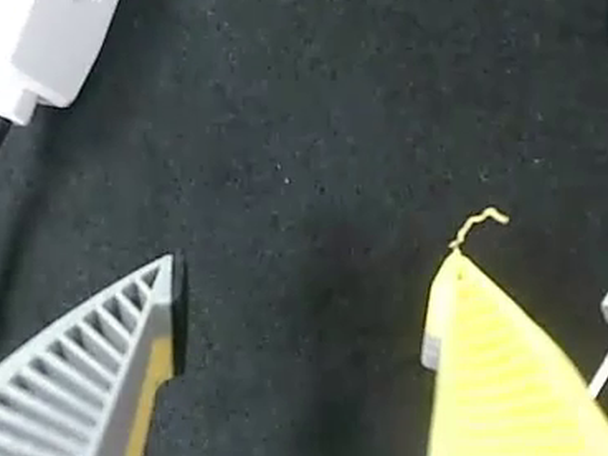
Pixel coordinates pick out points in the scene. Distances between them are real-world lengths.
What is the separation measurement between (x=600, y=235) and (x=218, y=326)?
7.6cm

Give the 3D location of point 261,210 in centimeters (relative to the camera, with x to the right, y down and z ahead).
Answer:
(-0.9, -0.4, 16.2)

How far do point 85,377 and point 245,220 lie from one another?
70 mm

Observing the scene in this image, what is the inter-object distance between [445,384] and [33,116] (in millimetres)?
118

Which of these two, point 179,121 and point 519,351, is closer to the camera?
point 519,351

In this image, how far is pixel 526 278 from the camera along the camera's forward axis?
0.498 feet

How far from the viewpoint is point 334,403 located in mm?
153

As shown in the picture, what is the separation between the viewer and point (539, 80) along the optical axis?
0.518 ft

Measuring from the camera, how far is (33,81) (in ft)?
0.51

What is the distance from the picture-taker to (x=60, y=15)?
0.16m

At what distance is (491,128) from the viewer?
0.517 feet

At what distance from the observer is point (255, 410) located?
0.508 ft

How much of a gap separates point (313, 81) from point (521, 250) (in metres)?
0.06

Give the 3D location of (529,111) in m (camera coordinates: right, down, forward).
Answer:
(0.045, -0.024, 0.157)

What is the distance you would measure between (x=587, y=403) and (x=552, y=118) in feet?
0.24

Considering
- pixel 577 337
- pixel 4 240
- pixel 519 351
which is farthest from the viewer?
pixel 4 240

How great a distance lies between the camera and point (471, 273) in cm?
12.6

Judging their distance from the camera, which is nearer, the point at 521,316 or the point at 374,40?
the point at 521,316

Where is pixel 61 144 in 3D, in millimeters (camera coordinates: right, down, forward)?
(-57, -20, 172)

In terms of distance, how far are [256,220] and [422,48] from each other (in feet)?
0.17

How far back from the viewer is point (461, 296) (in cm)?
12.2

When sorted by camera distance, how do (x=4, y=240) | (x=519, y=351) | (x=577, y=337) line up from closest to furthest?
(x=519, y=351), (x=577, y=337), (x=4, y=240)

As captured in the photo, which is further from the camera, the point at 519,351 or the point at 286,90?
the point at 286,90
